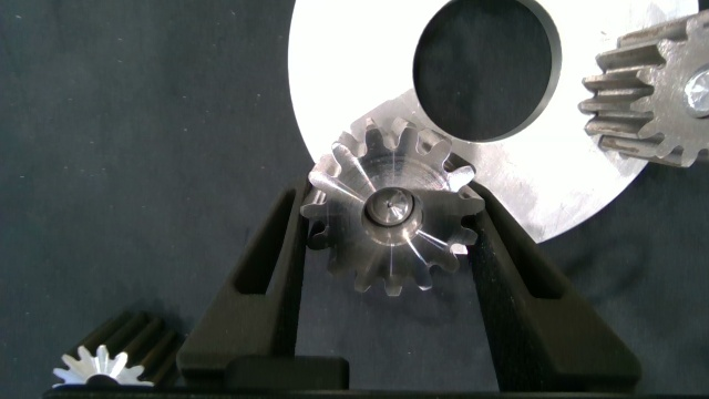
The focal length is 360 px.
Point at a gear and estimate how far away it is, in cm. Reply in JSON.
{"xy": [388, 206], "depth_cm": 10.4}
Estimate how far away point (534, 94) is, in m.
0.134
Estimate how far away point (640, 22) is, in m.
0.120
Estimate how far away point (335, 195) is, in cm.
9.9
